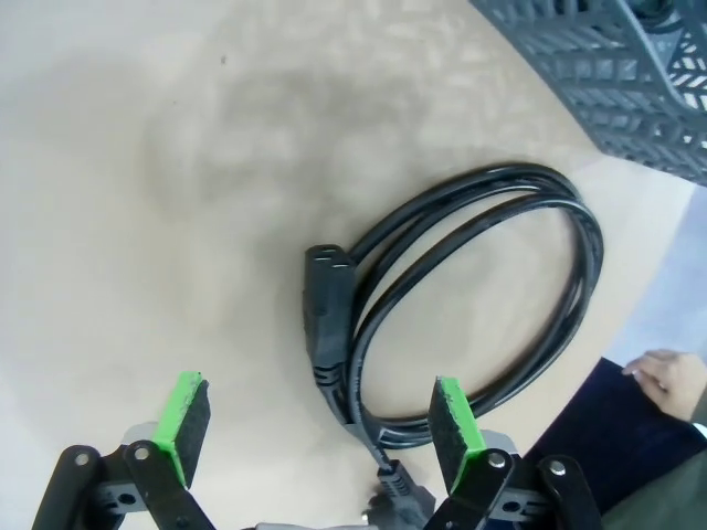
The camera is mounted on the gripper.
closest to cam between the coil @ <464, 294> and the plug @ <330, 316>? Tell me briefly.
That would be the plug.
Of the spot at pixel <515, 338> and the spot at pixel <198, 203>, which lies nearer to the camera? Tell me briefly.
The nearer one is the spot at pixel <198, 203>.
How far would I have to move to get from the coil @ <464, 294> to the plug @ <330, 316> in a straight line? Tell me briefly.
Approximately 7.5cm.
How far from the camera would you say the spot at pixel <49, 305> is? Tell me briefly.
I'd estimate 13.7cm.
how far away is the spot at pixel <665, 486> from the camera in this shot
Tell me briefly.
It's about 33.0cm away.
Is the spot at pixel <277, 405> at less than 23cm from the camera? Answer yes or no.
Yes
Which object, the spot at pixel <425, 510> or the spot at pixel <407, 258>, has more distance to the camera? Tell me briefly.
The spot at pixel <425, 510>, by depth.
